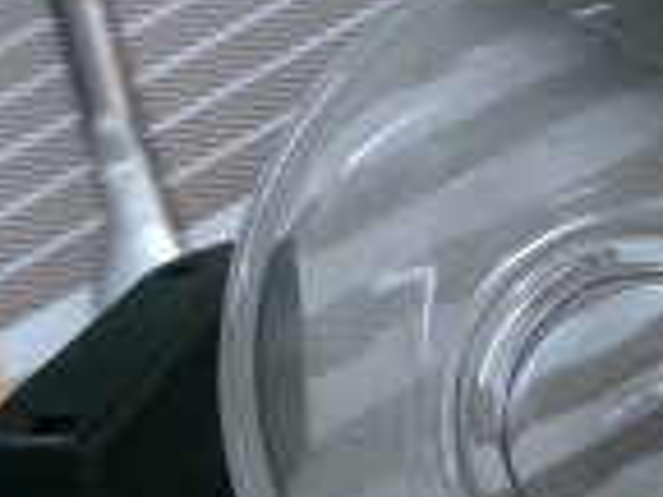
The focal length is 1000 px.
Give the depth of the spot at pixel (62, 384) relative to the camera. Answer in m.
The depth is 0.080 m.

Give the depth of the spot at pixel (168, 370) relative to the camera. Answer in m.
The depth is 0.081 m.

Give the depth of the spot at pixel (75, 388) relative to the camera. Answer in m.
The depth is 0.079 m.

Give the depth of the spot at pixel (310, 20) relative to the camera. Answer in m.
The depth is 0.226 m.

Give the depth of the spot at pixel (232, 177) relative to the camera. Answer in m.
The depth is 0.223 m.

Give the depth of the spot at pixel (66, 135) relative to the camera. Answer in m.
The depth is 0.240 m.

